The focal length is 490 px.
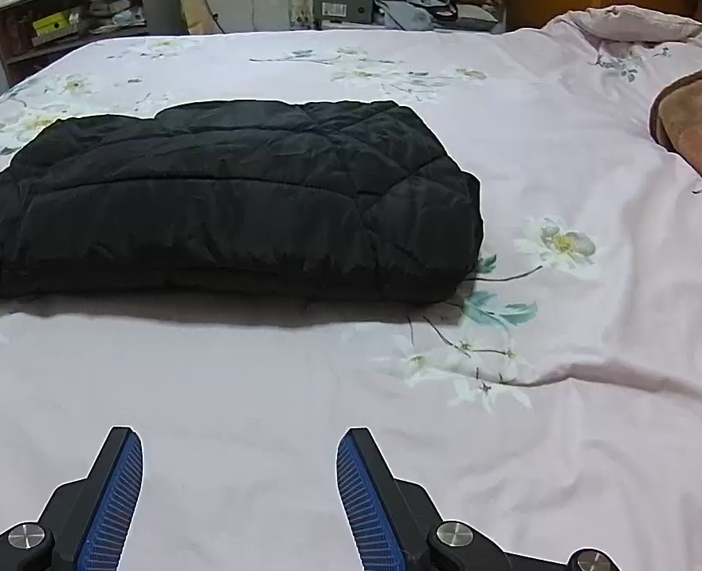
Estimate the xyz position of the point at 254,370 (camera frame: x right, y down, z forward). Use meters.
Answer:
(-0.072, 0.064, 0.357)

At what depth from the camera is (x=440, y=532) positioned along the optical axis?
0.078 metres

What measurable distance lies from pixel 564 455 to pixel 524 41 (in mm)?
1230

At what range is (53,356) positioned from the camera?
13.59 inches

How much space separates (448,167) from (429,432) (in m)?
0.255

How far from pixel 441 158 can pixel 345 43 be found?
0.766 m

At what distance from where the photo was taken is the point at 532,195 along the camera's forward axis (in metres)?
0.565

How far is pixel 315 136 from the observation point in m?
0.442

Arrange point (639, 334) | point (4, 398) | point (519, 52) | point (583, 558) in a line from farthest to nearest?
1. point (519, 52)
2. point (639, 334)
3. point (4, 398)
4. point (583, 558)

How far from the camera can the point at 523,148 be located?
661 millimetres

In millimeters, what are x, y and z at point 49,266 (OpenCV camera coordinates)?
(-259, -19, 363)

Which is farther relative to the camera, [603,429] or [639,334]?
[639,334]

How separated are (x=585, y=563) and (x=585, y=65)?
4.170 feet

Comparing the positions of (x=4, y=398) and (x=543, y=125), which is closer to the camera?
(x=4, y=398)

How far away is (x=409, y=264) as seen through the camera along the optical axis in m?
0.386

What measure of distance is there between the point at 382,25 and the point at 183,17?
2.789 feet

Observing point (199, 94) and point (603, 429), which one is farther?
point (199, 94)

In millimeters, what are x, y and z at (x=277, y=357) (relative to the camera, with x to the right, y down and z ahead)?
(-56, 56, 370)

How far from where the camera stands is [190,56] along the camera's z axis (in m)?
1.003

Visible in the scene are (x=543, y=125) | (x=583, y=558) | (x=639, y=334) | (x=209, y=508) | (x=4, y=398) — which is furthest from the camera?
(x=543, y=125)

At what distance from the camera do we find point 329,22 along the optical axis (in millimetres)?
1690

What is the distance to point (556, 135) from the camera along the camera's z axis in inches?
27.95

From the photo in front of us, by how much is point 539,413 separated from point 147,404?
0.959ft
